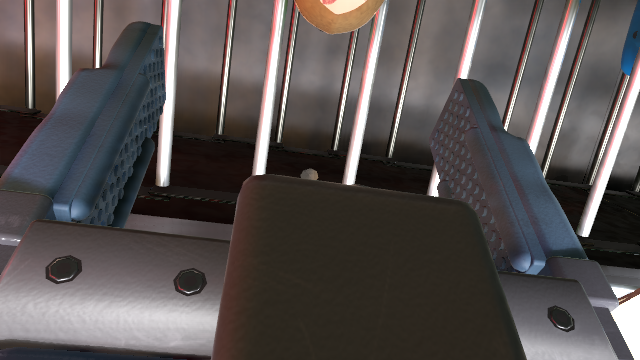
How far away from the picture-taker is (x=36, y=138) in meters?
0.095

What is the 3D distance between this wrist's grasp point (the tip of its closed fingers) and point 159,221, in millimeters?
177

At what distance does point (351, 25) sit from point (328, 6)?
0.069ft

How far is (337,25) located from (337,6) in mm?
12

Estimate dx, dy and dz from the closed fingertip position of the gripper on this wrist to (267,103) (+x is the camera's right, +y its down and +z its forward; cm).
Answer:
(-3.4, -2.4, 17.6)

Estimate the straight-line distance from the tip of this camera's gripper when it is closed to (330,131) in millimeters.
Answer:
494

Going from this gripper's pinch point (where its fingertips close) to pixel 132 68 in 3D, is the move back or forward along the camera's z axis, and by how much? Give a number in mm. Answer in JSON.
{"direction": "back", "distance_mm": 35}

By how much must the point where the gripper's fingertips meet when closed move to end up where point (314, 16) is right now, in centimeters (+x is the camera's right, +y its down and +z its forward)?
(0.0, -6.9, 12.3)

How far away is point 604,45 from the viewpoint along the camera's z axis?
651 millimetres

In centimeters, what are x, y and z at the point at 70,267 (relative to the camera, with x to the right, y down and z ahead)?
(-3.6, 1.3, 6.6)

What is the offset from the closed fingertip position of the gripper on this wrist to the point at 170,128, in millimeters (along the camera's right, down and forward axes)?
(-105, -6, 176)

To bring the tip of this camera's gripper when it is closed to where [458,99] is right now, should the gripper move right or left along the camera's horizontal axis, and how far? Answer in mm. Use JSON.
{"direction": "right", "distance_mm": 48}

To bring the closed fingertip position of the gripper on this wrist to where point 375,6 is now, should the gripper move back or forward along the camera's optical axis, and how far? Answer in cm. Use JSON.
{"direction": "forward", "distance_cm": 12.2}

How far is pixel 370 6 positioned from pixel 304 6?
0.131 ft

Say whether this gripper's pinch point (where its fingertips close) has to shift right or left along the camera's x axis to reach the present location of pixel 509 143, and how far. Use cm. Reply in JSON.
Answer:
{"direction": "right", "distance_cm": 5.7}

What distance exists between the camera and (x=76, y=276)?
2.56 inches

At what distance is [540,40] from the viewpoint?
0.639 m

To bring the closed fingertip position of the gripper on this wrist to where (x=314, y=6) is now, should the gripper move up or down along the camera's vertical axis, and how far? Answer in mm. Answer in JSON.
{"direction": "up", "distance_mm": 72}

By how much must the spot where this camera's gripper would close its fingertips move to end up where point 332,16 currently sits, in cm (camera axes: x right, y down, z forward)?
(1.1, -6.6, 11.6)

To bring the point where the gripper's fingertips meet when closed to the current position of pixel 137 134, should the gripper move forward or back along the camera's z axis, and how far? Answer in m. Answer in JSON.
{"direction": "back", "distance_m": 0.029}
